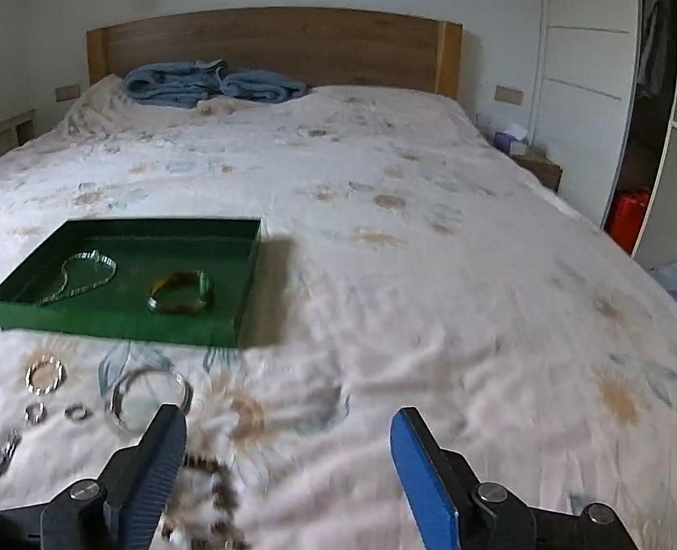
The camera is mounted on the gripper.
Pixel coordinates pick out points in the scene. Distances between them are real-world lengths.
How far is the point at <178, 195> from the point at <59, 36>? about 187.2 cm
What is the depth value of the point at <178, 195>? about 66.5 cm
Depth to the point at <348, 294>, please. about 43.5 cm
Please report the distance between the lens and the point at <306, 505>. about 23.0 cm
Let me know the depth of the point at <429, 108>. about 149.7 cm
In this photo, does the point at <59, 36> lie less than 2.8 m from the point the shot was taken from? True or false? true
